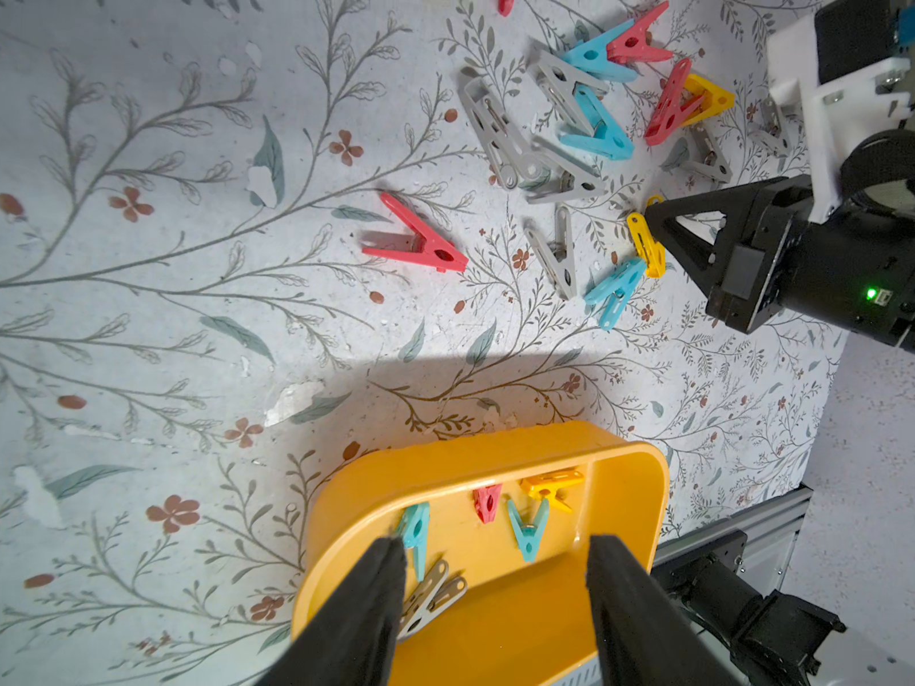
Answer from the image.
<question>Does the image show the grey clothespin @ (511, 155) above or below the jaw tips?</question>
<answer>Above.</answer>
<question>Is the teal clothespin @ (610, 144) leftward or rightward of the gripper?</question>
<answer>Right.</answer>
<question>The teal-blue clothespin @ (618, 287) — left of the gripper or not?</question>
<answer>No.</answer>
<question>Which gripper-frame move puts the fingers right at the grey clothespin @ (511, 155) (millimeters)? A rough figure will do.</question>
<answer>3 millimetres right / 78 millimetres up / 160 millimetres forward.</answer>
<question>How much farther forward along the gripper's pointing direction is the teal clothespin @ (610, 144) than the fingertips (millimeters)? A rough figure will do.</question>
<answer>211 millimetres.</answer>
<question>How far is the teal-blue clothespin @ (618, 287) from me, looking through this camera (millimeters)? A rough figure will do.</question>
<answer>282 millimetres.</answer>
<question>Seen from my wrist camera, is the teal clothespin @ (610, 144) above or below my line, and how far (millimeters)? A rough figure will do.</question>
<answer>82 millimetres up.</answer>
